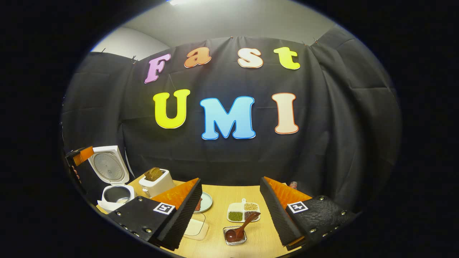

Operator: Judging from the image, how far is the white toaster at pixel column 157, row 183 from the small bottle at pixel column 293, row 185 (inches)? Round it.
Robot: 26 inches
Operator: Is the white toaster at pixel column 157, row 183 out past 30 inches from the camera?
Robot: no
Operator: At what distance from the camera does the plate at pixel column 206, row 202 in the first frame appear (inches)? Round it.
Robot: 20 inches
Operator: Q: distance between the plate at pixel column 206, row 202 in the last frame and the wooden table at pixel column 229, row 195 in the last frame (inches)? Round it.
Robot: 6 inches
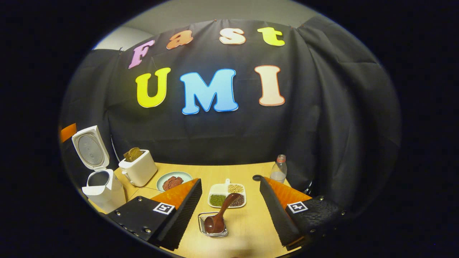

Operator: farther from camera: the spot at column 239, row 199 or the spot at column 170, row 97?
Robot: the spot at column 170, row 97
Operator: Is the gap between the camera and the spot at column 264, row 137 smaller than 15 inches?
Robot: no
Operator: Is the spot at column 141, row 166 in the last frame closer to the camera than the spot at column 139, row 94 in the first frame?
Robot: yes
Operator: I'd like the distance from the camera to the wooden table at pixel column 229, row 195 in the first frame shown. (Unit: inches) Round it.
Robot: 23 inches
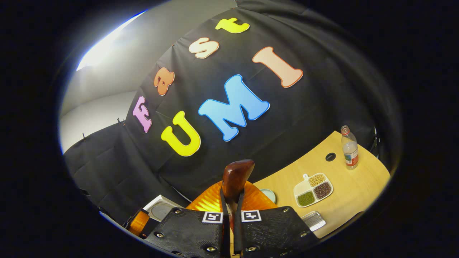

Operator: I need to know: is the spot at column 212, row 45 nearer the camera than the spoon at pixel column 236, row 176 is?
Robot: no
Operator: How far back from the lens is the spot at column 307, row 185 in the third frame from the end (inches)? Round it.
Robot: 25 inches
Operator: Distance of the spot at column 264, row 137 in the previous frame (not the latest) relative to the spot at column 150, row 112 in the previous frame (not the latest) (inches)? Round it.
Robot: 32 inches
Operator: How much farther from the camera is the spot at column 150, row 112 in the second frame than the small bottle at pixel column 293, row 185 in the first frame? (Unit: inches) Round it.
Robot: 11 inches
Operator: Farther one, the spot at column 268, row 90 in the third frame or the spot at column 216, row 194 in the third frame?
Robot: the spot at column 268, row 90 in the third frame
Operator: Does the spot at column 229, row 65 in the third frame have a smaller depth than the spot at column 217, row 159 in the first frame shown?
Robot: yes
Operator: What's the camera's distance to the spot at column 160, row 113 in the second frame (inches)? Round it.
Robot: 26 inches
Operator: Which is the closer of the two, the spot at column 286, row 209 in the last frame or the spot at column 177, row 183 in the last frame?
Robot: the spot at column 286, row 209 in the last frame
